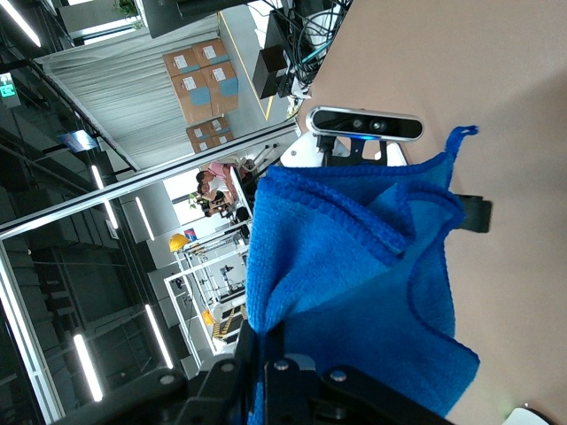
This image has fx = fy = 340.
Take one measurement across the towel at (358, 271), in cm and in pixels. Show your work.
True size ≈ 9.4 cm
Endpoints: (247, 272), (446, 271)
Size in pixels = √((446 − 247)² + (272 − 271)²) = 199 px
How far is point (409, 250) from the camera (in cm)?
15.7
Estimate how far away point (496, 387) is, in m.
0.766
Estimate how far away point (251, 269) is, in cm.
14.8
